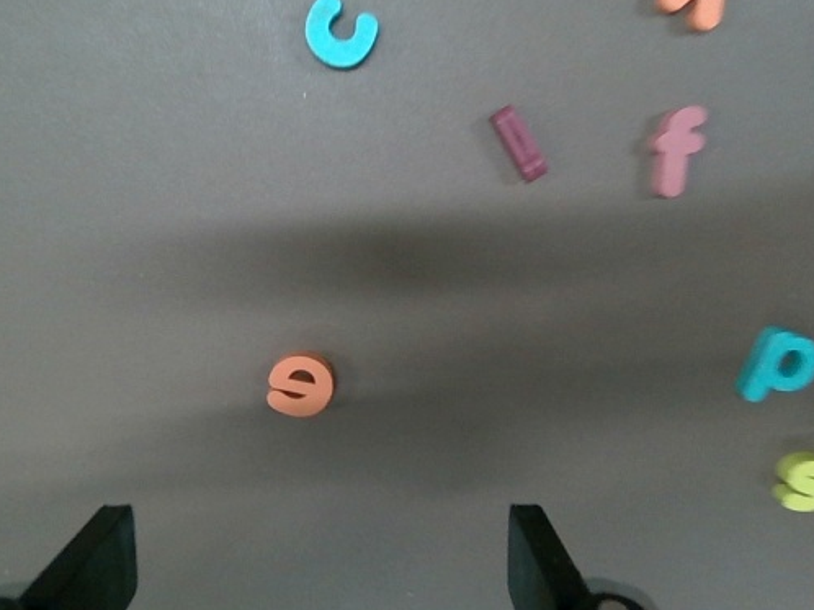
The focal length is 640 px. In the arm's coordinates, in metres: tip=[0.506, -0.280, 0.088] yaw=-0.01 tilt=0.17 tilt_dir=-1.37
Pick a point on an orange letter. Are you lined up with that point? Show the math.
Orange letter: pixel (295, 394)
Where the gripper would land: (328, 380)
Error right in the image ~ -0.014 m
Error up in the image ~ -0.007 m
Image right, in the arm's axes = (cos(yaw), sin(yaw)) = (cos(-0.01), sin(-0.01)) = (1.000, -0.010)
Image up, in the arm's axes = (-sin(yaw), cos(yaw)) = (0.010, 1.000)
Move = error right * image right + error up * image up = -0.014 * (1.000, -0.010) + (-0.007) * (0.010, 1.000) = (-0.014, -0.007) m
New position = tip + move = (0.506, -0.280) + (-0.014, -0.007) = (0.492, -0.287) m
Distance to move = sqrt((-0.014)**2 + (-0.007)**2) = 0.016 m
Lined up (within 0.02 m)? 0.016 < 0.02, so yes
